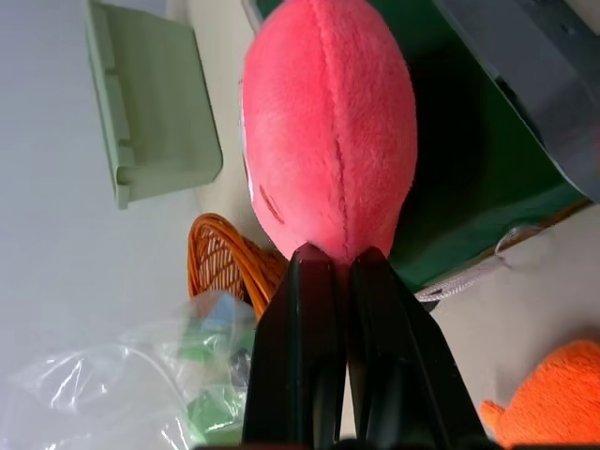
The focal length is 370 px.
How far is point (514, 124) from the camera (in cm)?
9.4
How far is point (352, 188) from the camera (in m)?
0.08
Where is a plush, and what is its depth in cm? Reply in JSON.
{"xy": [328, 98], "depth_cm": 7.6}
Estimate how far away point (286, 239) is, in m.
0.10
